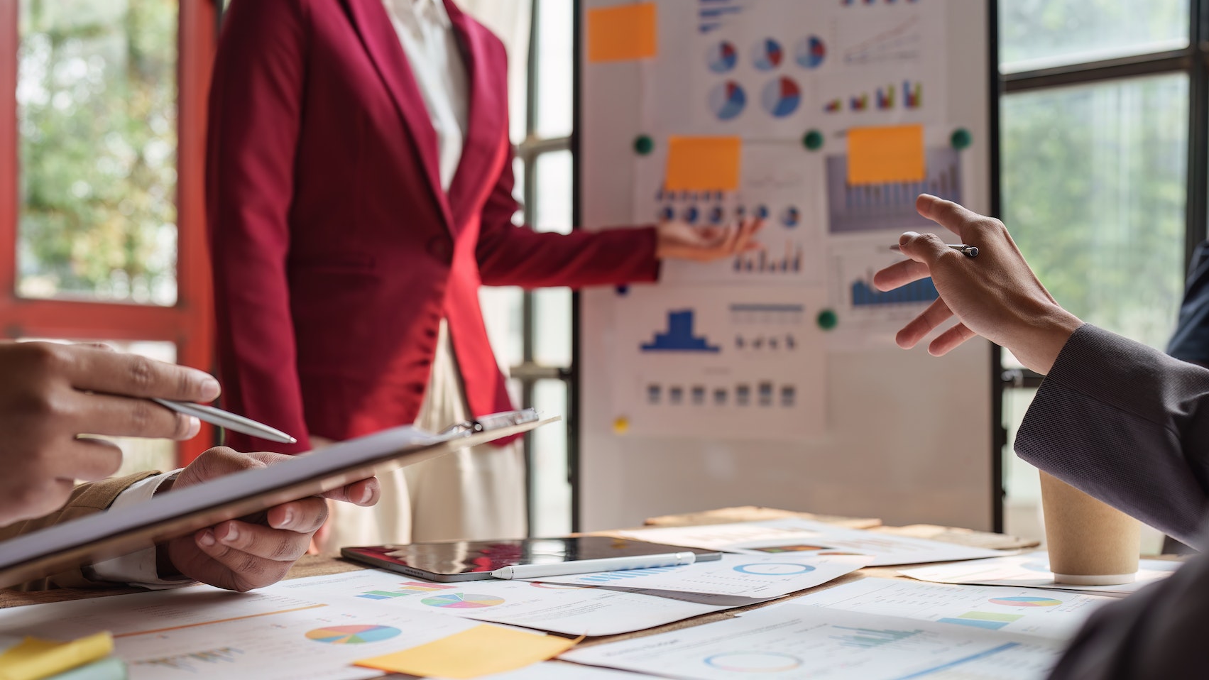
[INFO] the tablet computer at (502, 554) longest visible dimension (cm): 24.2
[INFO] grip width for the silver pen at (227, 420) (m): 0.009
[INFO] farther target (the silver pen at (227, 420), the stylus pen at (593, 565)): stylus pen
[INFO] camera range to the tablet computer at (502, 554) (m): 0.920
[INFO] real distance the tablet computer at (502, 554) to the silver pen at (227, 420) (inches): 9.9
